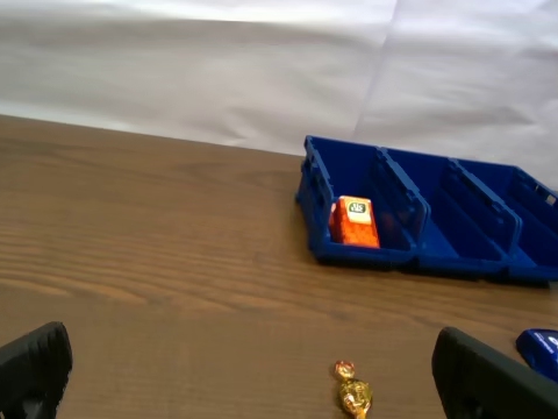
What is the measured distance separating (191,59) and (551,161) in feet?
2.029

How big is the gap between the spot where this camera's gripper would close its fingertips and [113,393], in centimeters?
19.4

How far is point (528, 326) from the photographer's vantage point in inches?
15.17

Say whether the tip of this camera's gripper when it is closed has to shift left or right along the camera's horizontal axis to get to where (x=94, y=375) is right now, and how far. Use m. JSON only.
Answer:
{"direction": "left", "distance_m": 0.117}

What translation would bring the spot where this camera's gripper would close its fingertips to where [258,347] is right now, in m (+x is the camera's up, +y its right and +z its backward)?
(-0.072, -0.008, -0.199)

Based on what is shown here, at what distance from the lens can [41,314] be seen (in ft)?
0.901

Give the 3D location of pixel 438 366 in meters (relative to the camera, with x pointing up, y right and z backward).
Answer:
(-0.037, 0.038, -0.094)

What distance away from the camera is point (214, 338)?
293 mm

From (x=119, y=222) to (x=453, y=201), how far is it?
39.8 centimetres

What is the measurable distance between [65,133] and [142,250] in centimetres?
30.1

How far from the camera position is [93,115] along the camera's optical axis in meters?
0.565

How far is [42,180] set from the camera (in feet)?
1.389

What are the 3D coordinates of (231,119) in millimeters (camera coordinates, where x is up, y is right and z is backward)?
(139, -74, -578)

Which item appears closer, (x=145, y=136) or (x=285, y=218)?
(x=285, y=218)

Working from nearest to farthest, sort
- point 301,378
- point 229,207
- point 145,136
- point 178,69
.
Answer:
1. point 301,378
2. point 229,207
3. point 178,69
4. point 145,136

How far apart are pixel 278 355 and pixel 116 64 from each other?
46.7cm

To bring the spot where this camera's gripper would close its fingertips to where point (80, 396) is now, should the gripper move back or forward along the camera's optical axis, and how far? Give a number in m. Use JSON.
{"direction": "forward", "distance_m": 0.136}

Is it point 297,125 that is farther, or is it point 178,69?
point 297,125

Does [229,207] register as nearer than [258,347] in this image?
No

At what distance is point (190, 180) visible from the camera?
1.618 feet

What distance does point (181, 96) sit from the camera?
0.557 meters

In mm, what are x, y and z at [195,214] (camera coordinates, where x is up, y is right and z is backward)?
(-6, -97, -430)

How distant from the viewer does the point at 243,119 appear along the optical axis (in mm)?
579

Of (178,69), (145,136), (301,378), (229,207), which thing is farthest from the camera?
(145,136)

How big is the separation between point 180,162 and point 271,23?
0.227m

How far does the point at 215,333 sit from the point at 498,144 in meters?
0.575

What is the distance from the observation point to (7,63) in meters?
0.518
